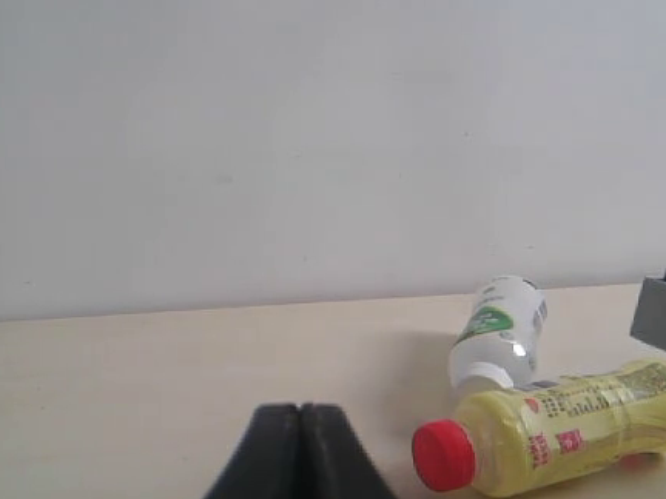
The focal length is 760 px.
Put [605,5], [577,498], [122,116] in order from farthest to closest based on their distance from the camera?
[605,5]
[122,116]
[577,498]

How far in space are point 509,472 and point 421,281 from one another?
1.157ft

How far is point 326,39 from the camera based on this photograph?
0.655 meters

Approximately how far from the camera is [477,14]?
69.0cm

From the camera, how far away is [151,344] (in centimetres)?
63.2

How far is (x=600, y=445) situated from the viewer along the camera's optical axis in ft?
1.575

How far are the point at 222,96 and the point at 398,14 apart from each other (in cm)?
16.9

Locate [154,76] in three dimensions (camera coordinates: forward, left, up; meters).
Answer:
(0.622, 0.147, 0.143)

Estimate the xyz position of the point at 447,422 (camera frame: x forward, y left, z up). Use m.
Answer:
(0.466, -0.070, -0.106)

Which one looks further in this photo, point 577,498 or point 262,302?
point 262,302

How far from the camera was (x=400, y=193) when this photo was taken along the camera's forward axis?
73.9 centimetres

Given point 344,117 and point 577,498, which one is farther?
point 344,117

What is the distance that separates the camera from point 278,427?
0.105m

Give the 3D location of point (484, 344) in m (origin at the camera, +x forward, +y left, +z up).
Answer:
(0.550, -0.109, -0.068)

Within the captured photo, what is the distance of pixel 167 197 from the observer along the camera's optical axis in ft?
2.189

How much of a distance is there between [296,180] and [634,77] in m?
0.352

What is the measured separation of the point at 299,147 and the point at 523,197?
0.815ft

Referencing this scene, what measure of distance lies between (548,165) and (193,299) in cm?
37.9

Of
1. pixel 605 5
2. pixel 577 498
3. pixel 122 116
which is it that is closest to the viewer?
pixel 577 498

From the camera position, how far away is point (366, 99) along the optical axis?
0.689 metres

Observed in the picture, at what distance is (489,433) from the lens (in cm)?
45.3

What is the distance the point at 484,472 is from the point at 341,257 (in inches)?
12.90

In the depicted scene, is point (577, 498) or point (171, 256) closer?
point (577, 498)
